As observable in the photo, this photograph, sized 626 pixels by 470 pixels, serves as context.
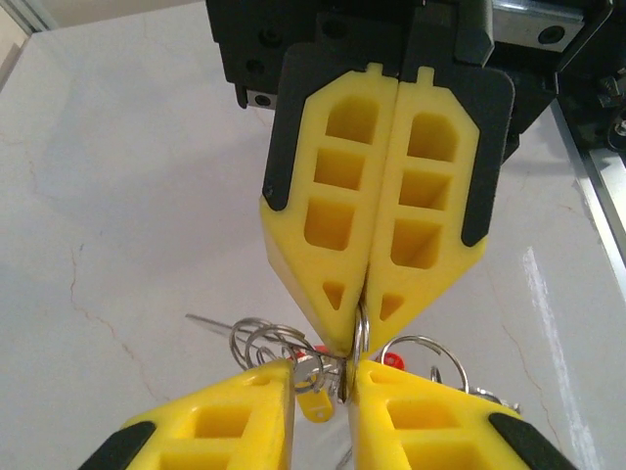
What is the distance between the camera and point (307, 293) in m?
0.085

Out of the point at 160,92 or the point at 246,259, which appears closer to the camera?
the point at 246,259

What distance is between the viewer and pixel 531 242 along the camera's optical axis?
30.9cm

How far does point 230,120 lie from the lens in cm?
43.9

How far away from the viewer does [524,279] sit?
297mm

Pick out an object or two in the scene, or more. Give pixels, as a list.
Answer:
- keyring [359,328]

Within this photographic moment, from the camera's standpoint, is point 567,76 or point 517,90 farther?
point 567,76

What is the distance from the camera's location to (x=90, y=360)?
0.334 m

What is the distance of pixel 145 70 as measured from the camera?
0.515 metres

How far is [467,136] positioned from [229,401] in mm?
74

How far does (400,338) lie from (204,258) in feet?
0.627

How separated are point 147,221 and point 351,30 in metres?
0.354

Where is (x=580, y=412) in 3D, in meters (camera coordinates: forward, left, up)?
(0.251, -0.176, -0.117)

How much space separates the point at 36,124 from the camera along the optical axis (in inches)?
19.86

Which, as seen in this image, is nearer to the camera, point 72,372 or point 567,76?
point 72,372

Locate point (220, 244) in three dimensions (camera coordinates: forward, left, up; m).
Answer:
(0.365, 0.088, -0.009)

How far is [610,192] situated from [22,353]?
0.535 metres

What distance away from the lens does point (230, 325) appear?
326mm
